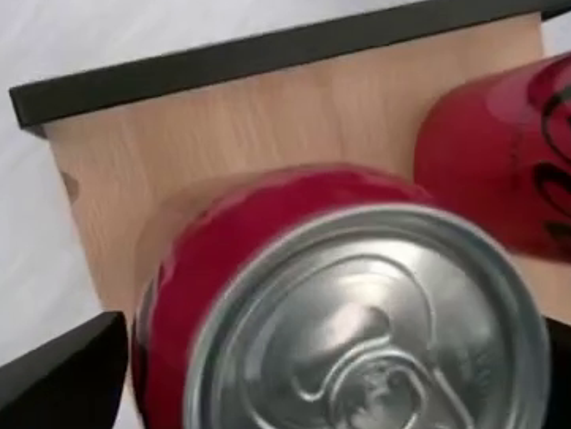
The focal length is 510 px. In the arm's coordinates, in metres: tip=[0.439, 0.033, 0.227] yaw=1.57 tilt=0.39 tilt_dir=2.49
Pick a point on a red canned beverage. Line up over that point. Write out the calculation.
Red canned beverage: pixel (342, 358)
Going straight down, the gripper lands at: (311, 341)
Offset right in the picture ~ -0.008 m, ignoring height (the point only appears right of the landing spot because of the viewpoint)
Offset up in the picture ~ 0.006 m, ignoring height (the point only appears below the landing spot because of the viewpoint)
Picture right, in the arm's axes = (cos(yaw), sin(yaw)) = (cos(1.57), sin(1.57)) = (0.001, 1.000)
Picture up, in the arm's axes = (-sin(yaw), cos(yaw)) = (-1.000, 0.001)
Move = offset right * picture right + offset up * picture up = -0.008 * (0.001, 1.000) + 0.006 * (-1.000, 0.001) = (-0.006, -0.008) m
Target = tip + move = (0.439, 0.033) + (-0.006, -0.008) = (0.433, 0.025) m
Distance to move = sqrt((-0.006)**2 + (-0.008)**2) = 0.010 m
Lined up before the move (within 0.02 m)? 0.010 < 0.02, so yes
